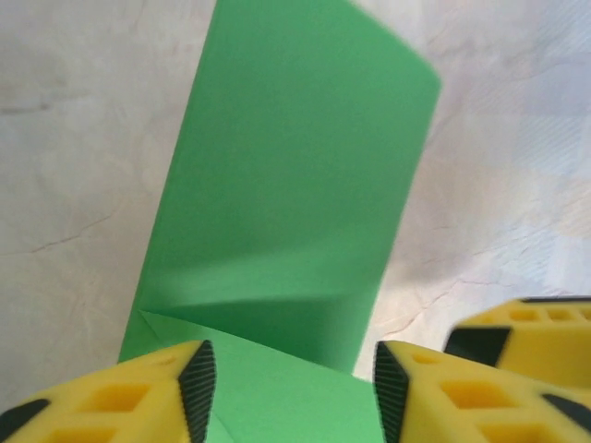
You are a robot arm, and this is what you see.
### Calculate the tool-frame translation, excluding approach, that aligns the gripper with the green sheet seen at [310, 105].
You'd move 0.6 cm to the right and 5.6 cm up.

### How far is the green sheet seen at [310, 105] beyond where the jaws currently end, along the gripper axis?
Still 4.7 cm.

